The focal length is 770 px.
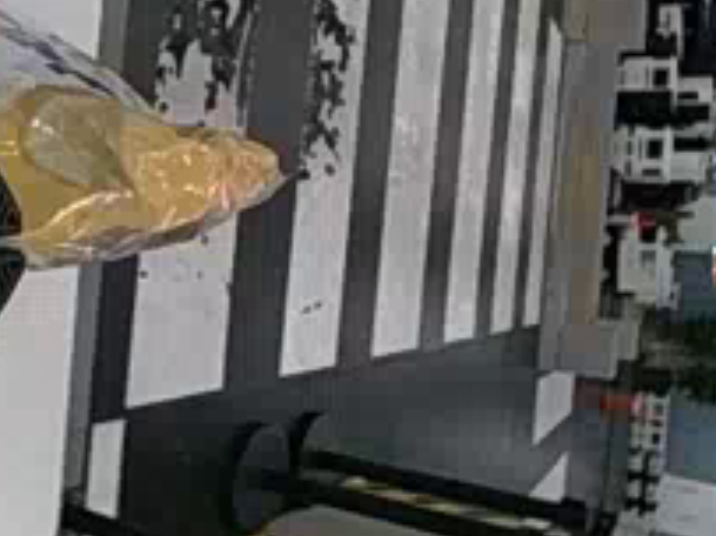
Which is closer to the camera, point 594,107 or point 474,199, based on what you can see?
point 474,199

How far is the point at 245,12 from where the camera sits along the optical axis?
2008 millimetres

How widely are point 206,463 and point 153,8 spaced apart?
118.4cm

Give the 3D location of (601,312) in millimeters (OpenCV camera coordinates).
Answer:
(2805, 506, 9459)

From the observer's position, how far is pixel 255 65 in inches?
82.03

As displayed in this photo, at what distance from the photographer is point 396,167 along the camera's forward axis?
3129 millimetres

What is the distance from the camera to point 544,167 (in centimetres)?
588.2

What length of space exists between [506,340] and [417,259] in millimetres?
1898

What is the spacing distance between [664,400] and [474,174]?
32.973ft

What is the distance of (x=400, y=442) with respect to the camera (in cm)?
347.2

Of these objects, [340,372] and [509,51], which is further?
[509,51]

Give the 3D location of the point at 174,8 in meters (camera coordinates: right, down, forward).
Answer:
(-0.433, -0.612, 1.741)

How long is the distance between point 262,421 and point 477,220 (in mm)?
2313

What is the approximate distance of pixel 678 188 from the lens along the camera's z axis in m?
9.70

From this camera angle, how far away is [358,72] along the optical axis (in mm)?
2709

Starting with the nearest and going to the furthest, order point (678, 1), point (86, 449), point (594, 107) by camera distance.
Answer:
point (86, 449)
point (594, 107)
point (678, 1)

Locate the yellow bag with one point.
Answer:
[82,160]

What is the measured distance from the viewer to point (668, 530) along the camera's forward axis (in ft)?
42.36
